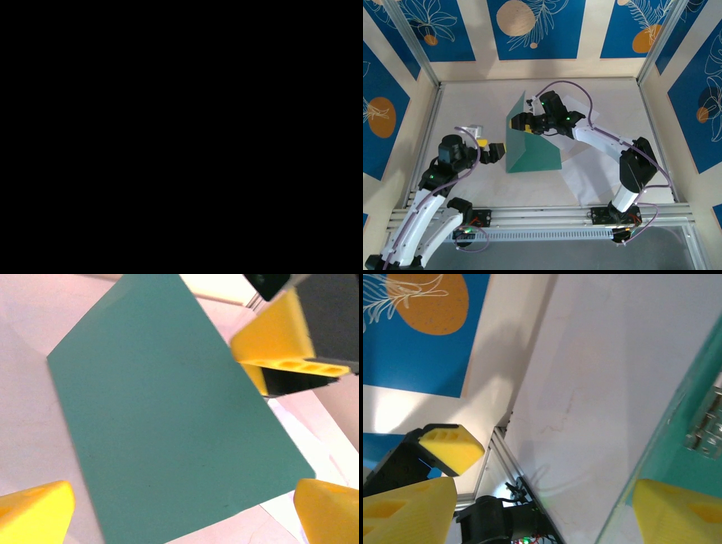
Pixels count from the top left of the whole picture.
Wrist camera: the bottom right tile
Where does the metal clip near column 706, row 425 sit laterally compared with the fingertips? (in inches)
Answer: 6.8 in to the right, more or less.
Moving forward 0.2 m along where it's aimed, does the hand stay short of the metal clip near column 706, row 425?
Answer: Nope
